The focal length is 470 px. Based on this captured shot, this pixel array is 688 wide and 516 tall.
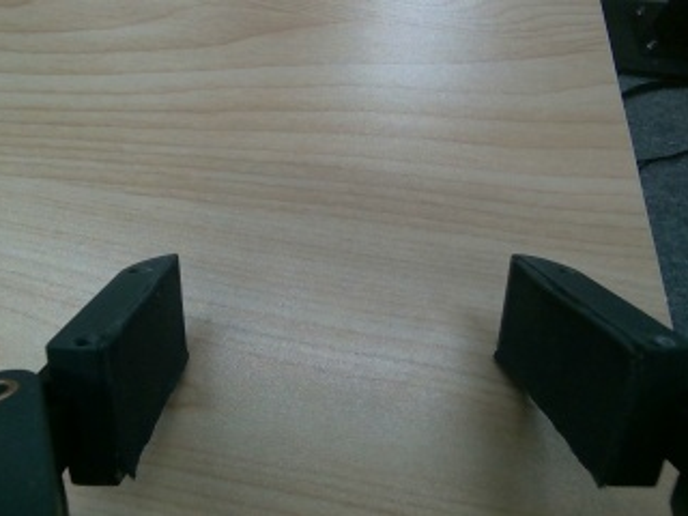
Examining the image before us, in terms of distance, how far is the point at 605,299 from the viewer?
7.5cm

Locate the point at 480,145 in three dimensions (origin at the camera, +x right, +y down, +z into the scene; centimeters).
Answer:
(3.9, -3.2, 13.8)

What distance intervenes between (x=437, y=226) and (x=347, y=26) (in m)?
0.085

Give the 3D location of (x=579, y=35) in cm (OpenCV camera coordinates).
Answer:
(8.0, -7.6, 16.6)

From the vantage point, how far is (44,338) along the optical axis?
100mm

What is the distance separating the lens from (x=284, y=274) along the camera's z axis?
113 millimetres

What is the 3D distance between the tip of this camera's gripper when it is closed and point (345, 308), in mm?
6

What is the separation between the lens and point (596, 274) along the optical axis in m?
0.119

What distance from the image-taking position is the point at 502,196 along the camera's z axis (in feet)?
0.424

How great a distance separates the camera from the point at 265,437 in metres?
0.094

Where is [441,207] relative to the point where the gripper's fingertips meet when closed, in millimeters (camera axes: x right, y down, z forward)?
(26, -20, 13)

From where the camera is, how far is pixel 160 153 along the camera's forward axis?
12.9 centimetres

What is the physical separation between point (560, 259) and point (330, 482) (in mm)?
77

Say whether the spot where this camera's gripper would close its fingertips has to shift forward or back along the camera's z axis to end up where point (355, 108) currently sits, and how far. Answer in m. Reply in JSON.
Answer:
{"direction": "forward", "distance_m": 0.030}

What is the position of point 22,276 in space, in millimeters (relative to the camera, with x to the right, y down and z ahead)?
(-79, 4, 108)

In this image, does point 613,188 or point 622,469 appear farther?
point 613,188

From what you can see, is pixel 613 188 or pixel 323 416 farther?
pixel 613 188

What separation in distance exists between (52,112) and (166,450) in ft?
0.351

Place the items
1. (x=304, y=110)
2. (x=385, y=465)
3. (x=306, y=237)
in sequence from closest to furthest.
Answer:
(x=385, y=465) < (x=306, y=237) < (x=304, y=110)

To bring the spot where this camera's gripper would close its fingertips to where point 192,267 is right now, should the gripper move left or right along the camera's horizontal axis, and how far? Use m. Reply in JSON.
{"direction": "left", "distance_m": 0.036}

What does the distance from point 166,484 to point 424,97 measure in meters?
0.125

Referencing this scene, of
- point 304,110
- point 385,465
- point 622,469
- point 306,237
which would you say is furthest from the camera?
point 304,110

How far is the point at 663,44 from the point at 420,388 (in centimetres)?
160.2

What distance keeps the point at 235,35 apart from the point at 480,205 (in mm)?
100

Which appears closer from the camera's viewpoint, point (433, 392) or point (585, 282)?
point (585, 282)

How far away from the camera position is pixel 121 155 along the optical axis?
0.128 metres

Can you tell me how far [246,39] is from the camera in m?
0.155
